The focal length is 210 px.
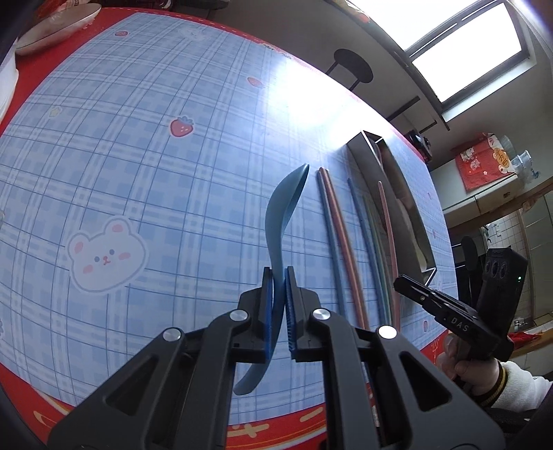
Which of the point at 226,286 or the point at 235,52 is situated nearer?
the point at 226,286

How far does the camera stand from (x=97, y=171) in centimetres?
12.7

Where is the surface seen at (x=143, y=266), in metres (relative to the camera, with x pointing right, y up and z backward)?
(-0.097, -0.032, -0.131)

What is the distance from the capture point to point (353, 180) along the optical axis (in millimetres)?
313

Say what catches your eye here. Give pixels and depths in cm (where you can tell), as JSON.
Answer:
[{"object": "pink chopstick", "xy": [388, 228]}, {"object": "blue spoon", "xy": [282, 211], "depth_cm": 11.7}]

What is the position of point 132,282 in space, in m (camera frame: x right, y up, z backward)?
(-0.102, -0.043, -0.122)

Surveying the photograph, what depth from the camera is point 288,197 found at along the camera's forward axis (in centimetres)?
11.8

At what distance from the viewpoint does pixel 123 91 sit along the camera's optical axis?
0.157 meters

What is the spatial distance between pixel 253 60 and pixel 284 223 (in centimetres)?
34.4

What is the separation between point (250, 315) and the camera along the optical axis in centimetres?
8.2

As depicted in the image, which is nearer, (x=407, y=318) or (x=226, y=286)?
(x=226, y=286)

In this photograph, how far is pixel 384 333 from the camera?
0.213ft

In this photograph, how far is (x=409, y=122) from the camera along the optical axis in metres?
1.345

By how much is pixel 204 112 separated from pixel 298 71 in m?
0.287

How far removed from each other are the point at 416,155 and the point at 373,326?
701 mm

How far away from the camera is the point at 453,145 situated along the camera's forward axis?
1473 mm

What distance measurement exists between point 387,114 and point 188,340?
1746mm

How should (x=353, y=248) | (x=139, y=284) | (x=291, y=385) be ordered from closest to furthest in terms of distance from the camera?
(x=139, y=284) → (x=291, y=385) → (x=353, y=248)
